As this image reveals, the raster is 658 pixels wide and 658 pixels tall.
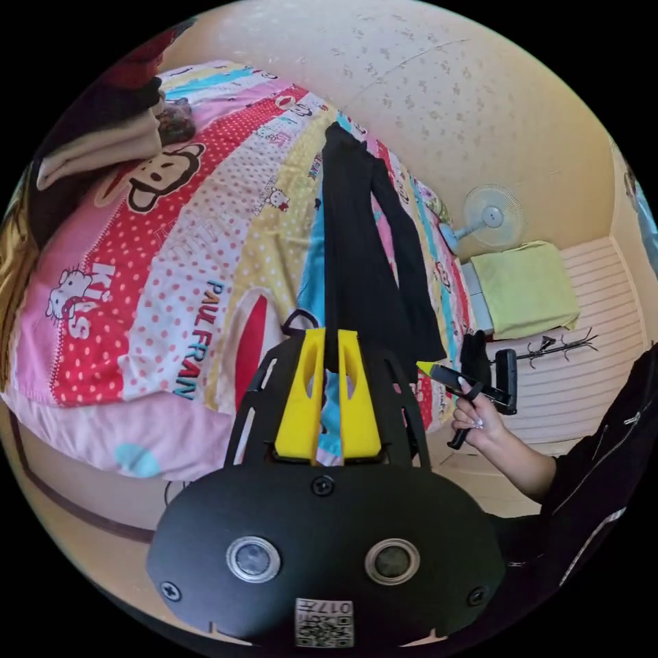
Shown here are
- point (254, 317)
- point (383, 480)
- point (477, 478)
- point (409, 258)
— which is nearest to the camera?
point (383, 480)

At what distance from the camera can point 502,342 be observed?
1853mm

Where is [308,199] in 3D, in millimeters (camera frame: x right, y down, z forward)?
(-53, -321, 387)

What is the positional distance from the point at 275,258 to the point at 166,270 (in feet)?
0.561

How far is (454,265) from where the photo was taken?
3.707 ft

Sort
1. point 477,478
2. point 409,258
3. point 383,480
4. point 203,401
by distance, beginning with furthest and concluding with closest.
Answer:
point 477,478, point 409,258, point 203,401, point 383,480

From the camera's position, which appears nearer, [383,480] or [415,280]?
[383,480]

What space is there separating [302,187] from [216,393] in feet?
1.544

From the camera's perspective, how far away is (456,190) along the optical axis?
1.126 meters

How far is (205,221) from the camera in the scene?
237 mm

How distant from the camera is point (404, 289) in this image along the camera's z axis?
1.883 ft

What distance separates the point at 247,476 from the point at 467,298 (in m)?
1.457

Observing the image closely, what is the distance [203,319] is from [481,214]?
1647 mm

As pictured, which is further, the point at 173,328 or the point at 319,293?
the point at 319,293

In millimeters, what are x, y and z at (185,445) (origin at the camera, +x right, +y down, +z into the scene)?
(-172, 129, 168)

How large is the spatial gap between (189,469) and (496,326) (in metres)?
2.493

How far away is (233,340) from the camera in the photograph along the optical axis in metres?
0.236

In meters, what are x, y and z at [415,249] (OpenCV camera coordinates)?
(0.305, -0.311, 0.624)

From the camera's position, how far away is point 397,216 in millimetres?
620

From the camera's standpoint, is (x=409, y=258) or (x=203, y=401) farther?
(x=409, y=258)

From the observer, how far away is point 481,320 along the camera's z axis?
1.791 m

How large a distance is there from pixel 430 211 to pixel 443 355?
111.0cm

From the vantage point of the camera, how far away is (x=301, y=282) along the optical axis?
33.0 cm
